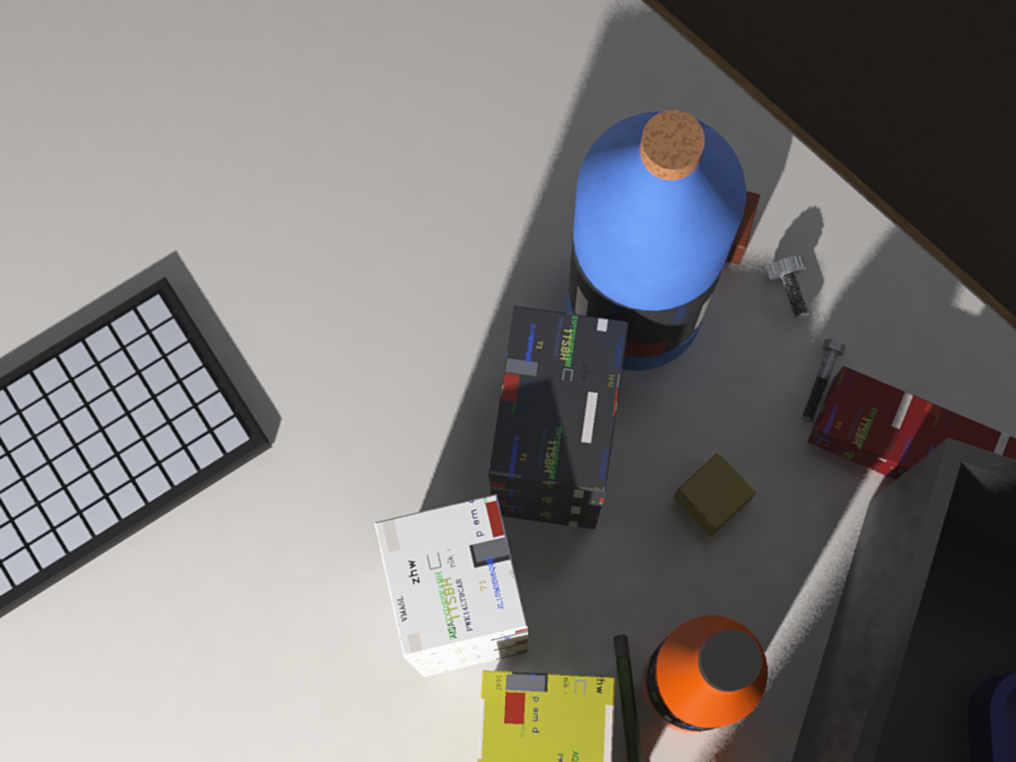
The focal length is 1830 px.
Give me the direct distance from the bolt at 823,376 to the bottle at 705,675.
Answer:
313 mm.
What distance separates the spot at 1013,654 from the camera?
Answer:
1127 mm.
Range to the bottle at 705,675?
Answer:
901 mm.
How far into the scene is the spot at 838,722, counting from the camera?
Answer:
985 mm.
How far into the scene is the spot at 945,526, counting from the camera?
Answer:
1099 mm.
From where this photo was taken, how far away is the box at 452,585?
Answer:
950 mm.
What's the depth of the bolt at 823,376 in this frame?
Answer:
1158 mm.
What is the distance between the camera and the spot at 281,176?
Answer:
1201 mm.
